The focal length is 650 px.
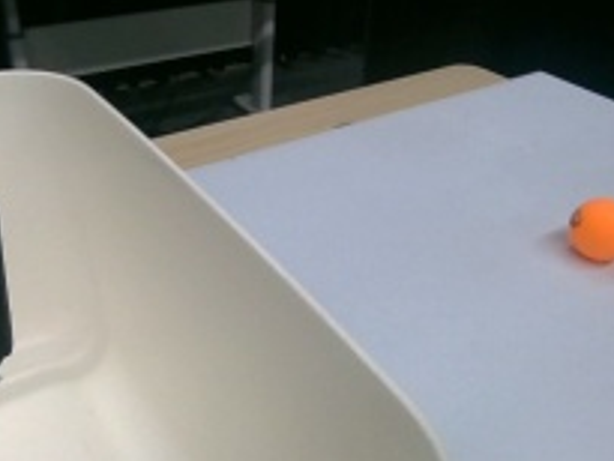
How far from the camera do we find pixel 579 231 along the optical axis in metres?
0.432

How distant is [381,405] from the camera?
145 mm

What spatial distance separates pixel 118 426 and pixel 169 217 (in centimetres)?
13.2

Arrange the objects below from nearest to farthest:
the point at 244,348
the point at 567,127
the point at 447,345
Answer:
the point at 244,348 < the point at 447,345 < the point at 567,127

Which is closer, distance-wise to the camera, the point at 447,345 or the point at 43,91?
the point at 43,91

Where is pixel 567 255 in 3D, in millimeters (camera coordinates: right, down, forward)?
(176, 17, 455)

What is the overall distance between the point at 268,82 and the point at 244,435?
1976 millimetres

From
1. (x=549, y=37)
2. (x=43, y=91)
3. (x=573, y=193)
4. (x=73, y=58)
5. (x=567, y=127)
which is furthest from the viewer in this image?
(x=73, y=58)

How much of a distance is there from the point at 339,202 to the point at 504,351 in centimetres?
17.1

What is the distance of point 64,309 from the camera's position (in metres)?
0.334

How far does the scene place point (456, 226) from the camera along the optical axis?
477 mm

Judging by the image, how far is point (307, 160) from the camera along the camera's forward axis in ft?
1.795

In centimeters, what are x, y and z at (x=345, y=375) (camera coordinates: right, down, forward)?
(0.9, 3.4, 15.5)

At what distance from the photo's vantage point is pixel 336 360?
0.516ft

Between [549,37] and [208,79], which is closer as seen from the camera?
[549,37]

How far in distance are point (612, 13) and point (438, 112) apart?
539mm

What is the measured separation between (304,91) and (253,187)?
1928 mm

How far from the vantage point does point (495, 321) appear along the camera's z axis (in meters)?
0.394

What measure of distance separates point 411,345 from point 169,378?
0.154 metres

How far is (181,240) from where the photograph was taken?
0.220 m

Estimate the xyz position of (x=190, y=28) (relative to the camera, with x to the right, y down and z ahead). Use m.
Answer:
(-0.371, -0.639, 1.999)

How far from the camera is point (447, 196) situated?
51.1cm

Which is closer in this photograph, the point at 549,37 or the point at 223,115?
the point at 549,37
